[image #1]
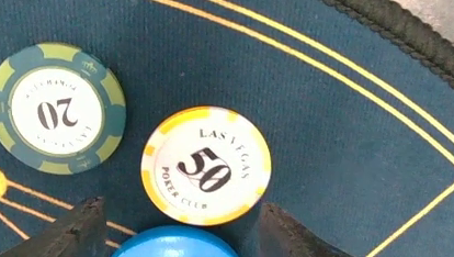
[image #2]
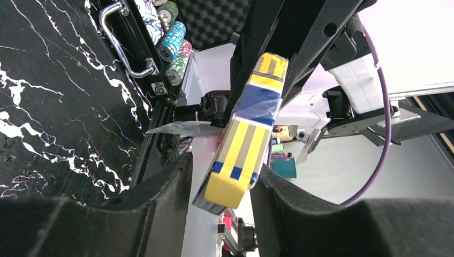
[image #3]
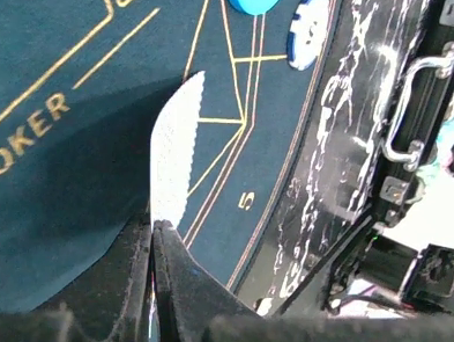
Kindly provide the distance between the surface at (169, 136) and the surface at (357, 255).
51.4 cm

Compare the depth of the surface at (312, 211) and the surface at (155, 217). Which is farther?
The surface at (312, 211)

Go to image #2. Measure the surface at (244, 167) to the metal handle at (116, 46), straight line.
31.9 cm

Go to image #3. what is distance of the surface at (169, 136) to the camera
16.1 cm

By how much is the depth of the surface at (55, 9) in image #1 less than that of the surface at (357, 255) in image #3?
50.4 cm

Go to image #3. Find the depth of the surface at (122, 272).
9.7 cm

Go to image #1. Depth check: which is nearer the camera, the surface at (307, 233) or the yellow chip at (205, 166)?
The surface at (307, 233)

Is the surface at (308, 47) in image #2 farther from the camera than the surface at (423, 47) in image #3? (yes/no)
No

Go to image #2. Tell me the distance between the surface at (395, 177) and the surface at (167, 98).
297.9 cm

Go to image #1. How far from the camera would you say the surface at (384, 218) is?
16.3 cm

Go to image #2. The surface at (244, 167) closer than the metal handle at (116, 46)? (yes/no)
Yes

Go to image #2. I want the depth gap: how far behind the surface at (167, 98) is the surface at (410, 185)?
203.3 cm

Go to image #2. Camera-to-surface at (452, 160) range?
253.3 cm

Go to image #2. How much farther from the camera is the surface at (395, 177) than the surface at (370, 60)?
222.2 cm

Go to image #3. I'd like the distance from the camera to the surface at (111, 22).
14.5 cm

